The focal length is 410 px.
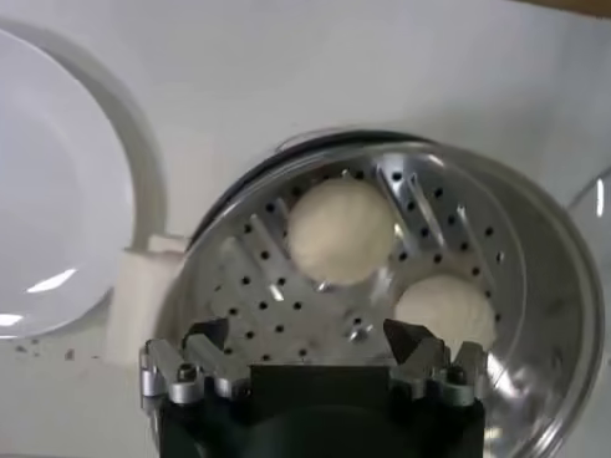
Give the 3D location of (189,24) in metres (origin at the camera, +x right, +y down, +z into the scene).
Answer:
(-0.112, -0.197, 0.386)

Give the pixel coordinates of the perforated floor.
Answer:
(296,280)

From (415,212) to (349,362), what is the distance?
138 millimetres

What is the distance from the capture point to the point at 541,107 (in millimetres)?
452

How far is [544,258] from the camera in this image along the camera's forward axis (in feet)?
1.003

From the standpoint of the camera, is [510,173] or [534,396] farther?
[534,396]

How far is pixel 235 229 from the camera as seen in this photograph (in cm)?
30.2

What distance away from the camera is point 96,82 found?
391 millimetres

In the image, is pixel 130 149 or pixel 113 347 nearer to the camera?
pixel 113 347

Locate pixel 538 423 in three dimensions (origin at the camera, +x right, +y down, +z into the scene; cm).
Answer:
(17.4, 14.6, 31.0)

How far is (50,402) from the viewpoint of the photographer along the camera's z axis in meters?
0.488

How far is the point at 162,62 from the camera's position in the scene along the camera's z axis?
393 mm

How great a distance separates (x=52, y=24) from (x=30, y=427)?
1.554 feet

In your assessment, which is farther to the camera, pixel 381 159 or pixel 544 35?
pixel 544 35

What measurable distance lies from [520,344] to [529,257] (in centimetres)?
8.0

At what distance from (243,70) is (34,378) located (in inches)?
17.27

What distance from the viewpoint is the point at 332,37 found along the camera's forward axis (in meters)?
0.406

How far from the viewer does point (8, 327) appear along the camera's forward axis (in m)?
0.442
